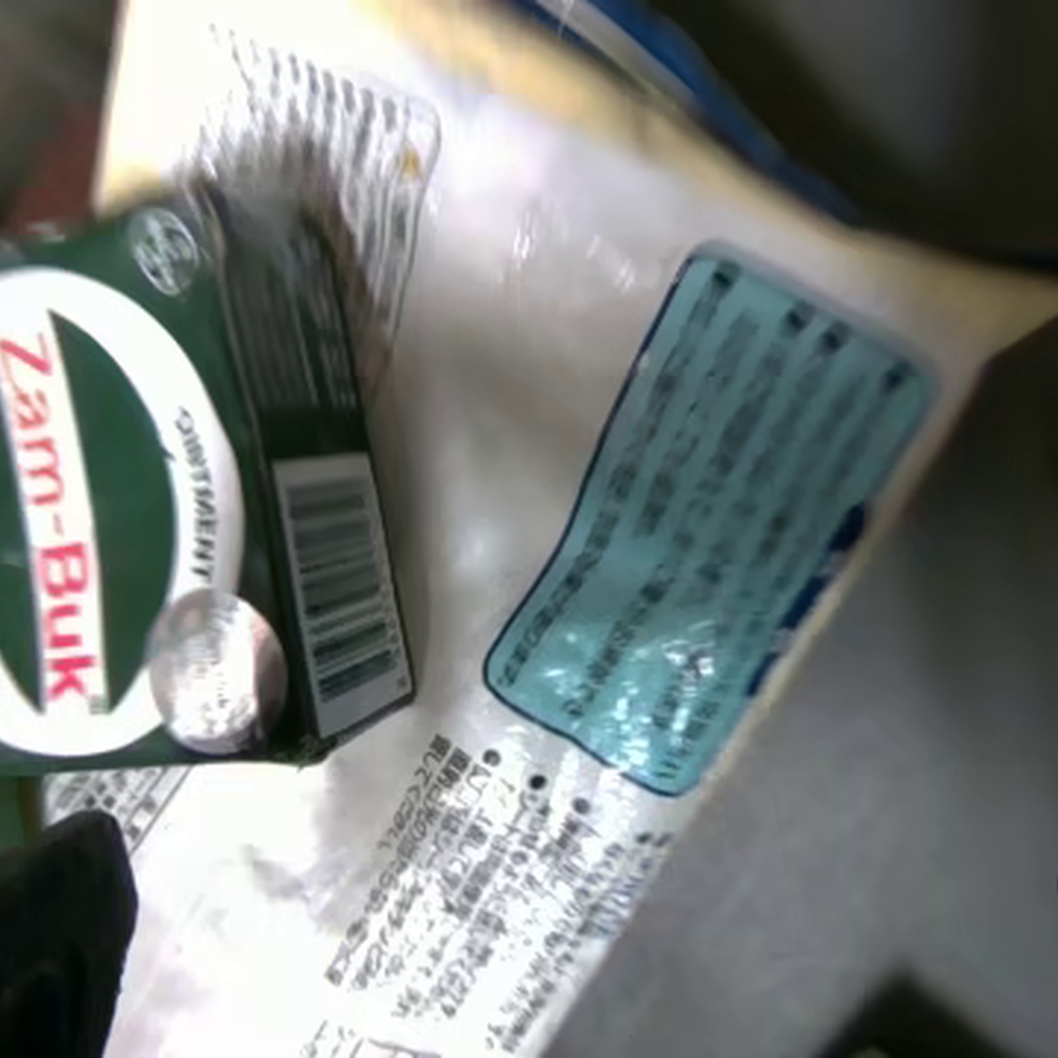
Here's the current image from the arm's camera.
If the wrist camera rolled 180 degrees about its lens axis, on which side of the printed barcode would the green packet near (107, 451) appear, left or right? right
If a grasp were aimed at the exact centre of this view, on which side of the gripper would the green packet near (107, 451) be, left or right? left
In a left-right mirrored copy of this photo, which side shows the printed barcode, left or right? right
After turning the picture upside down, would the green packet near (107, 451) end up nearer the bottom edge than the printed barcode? yes
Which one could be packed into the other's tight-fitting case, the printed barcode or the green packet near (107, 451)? the printed barcode
